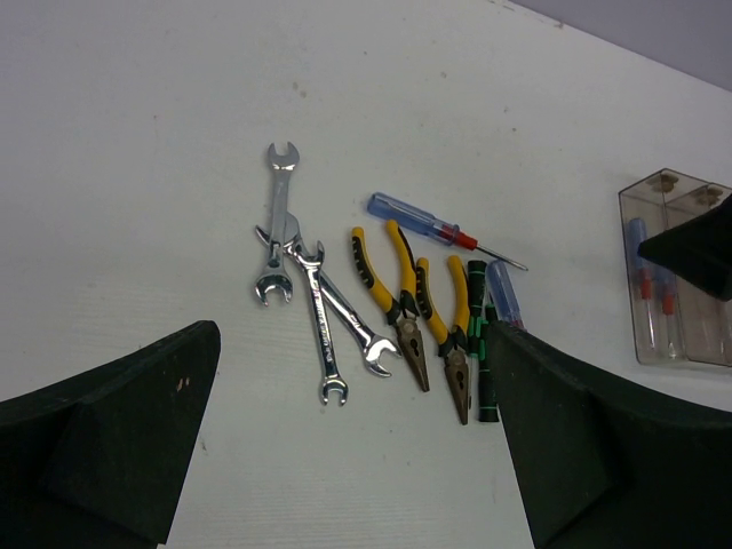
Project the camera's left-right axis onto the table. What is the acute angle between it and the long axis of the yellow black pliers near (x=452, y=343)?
about 88 degrees
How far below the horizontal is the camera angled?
about 64 degrees
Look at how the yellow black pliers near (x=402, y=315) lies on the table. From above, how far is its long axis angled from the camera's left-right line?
about 71 degrees
